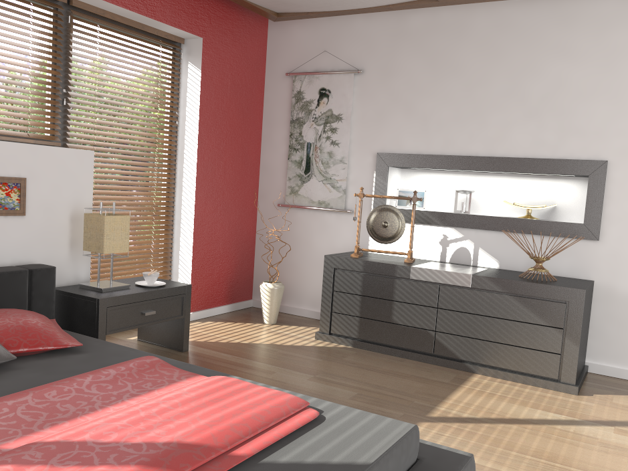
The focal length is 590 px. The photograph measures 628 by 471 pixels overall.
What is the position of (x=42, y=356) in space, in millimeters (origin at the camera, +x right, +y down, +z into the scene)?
(-1117, 497, 2450)

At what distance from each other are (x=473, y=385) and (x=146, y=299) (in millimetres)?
1940

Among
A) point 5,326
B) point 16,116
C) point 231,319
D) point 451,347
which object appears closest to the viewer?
point 5,326

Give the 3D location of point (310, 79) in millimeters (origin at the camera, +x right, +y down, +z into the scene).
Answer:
(-27, -1256, 4808)

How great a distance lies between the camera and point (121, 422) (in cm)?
172

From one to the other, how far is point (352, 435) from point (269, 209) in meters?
3.37

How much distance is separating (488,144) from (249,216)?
2.05m

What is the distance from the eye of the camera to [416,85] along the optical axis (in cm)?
437

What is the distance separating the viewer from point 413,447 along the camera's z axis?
1.94 m

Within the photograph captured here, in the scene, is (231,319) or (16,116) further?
(231,319)

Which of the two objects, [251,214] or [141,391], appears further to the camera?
[251,214]

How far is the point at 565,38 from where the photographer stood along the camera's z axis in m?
3.85

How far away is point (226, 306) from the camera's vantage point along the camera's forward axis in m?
4.87

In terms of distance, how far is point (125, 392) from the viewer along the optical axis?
2027 mm

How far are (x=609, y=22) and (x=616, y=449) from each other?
2.59m

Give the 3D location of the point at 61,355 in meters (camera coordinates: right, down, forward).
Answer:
(-1.05, 0.50, 2.47)

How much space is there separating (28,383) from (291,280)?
299 centimetres

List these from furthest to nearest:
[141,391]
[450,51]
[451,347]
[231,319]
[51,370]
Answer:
1. [231,319]
2. [450,51]
3. [451,347]
4. [51,370]
5. [141,391]

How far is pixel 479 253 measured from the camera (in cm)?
418

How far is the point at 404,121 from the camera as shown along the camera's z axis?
4430 millimetres

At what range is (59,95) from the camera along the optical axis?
11.9 feet

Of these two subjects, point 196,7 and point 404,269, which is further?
point 196,7

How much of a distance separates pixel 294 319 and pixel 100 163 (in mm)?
1912
